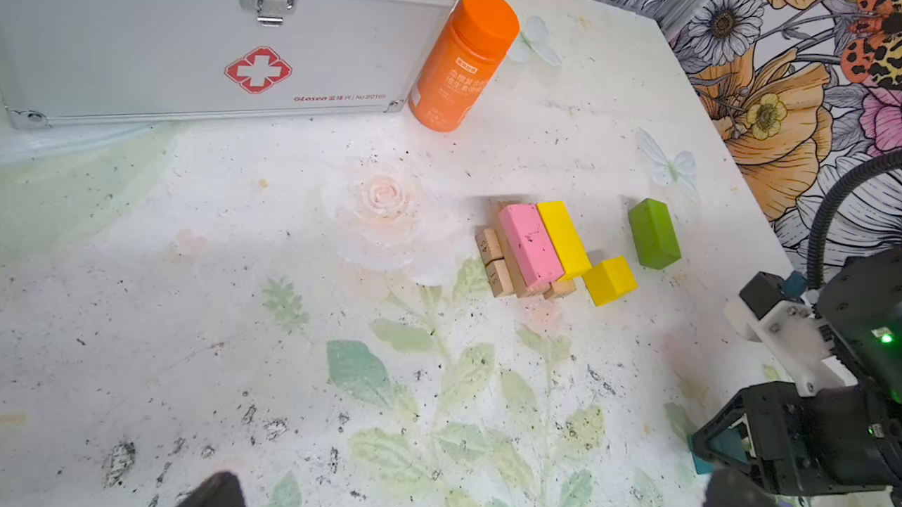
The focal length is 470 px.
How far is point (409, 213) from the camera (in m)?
0.375
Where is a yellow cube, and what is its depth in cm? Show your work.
Location: (557, 221)
Edges: (551, 202), (579, 277)
Size in pixels = √((579 − 551)² + (277 − 202)²) = 80 px
Physical size ≈ 6.3 cm
Distance from the camera = focal length × physical size ÷ size in pixels = 470 × 6.3 ÷ 80 = 37.0 cm
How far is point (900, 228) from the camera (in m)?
0.611
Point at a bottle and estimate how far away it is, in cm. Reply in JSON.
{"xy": [477, 36], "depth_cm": 35.4}
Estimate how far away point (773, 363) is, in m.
0.523
